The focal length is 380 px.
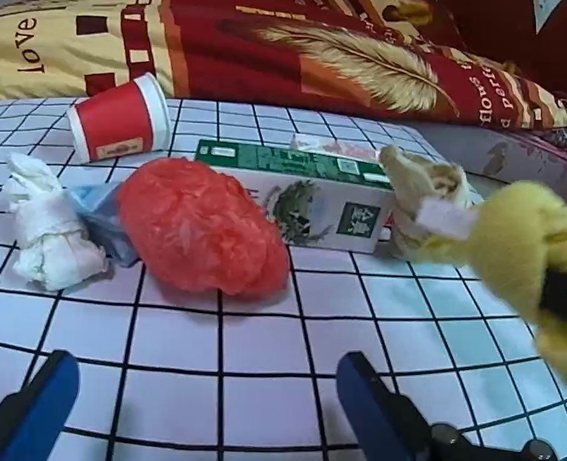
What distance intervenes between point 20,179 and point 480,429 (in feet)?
0.99

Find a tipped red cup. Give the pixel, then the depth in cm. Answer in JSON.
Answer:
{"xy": [118, 127], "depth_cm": 28.0}

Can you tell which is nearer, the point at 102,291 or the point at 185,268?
the point at 185,268

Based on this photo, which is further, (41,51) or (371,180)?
(41,51)

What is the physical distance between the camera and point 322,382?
17.5 cm

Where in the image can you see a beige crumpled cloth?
(418, 186)

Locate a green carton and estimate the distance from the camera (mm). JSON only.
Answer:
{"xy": [313, 198], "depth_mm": 235}

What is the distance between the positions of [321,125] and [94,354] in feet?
1.28

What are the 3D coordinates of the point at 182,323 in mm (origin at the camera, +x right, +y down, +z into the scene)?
(-52, 49, 186)

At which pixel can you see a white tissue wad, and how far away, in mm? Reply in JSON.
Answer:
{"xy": [47, 229], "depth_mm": 181}

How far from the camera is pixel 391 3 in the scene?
1.18m

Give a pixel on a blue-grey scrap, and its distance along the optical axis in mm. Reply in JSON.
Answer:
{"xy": [102, 211], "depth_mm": 187}

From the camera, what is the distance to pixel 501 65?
94.3 centimetres

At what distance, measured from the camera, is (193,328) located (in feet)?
0.61

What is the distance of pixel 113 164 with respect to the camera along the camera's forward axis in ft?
0.99

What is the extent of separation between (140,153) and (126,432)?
25.8cm

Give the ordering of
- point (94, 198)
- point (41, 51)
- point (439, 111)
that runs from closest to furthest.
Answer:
1. point (94, 198)
2. point (41, 51)
3. point (439, 111)

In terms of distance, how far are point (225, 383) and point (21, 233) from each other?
14.3cm

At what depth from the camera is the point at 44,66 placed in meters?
0.42

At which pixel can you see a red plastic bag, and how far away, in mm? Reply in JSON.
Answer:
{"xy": [201, 236], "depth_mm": 162}

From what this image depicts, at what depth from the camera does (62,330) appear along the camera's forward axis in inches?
6.38

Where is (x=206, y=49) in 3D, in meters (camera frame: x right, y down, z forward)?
(-0.095, -0.253, 0.473)

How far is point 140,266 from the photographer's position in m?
0.21
